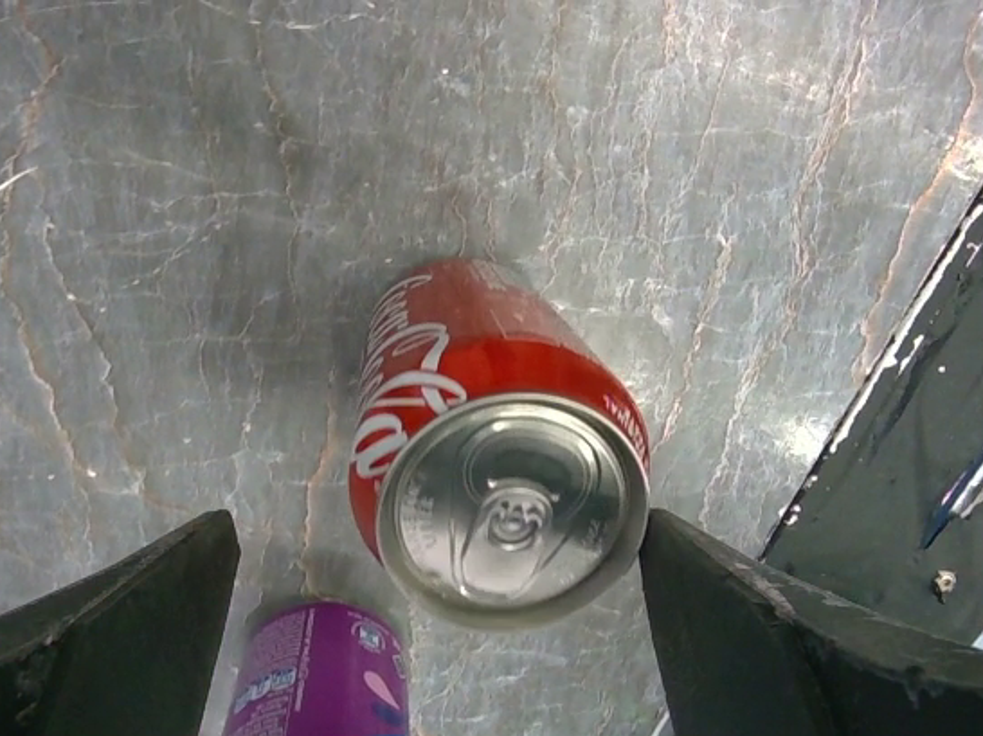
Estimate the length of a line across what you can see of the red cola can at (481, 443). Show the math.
True size ≈ 5.8 cm
Edges: (357, 429), (647, 463)
Size in the image = sqrt((647 - 357)^2 + (463 - 429)^2) = 292 px
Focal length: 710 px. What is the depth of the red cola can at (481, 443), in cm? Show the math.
Depth = focal length * true size / size in the image = 710 * 5.8 / 292 = 14.1 cm
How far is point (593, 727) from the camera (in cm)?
31.7
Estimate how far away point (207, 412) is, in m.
0.244
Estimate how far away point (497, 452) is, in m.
0.130
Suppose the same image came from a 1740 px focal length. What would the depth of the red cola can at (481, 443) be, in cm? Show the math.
Depth = focal length * true size / size in the image = 1740 * 5.8 / 292 = 34.6 cm
